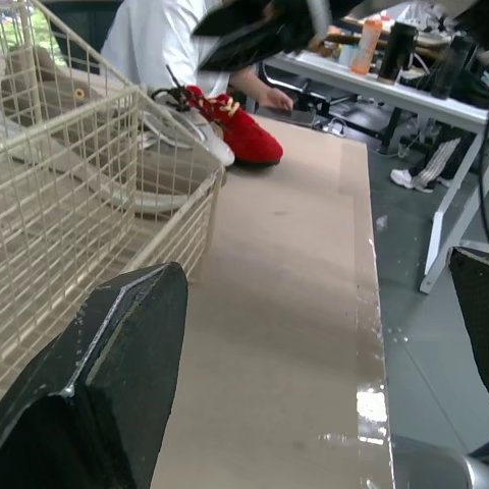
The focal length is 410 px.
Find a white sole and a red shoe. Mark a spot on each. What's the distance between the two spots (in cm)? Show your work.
White sole: at (122, 196), depth ~ 34.1 cm
Red shoe: at (256, 148), depth ~ 51.0 cm
Gap across the image ~ 13.2 cm
Depth gap = 51.0 - 34.1 = 16.9 cm
Straight-line distance = sqrt(gap across the image**2 + depth gap**2) = sqrt(13.2**2 + 16.9**2) = 21.4 cm
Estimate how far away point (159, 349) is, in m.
0.076
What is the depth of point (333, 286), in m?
0.346
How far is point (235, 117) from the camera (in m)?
0.516
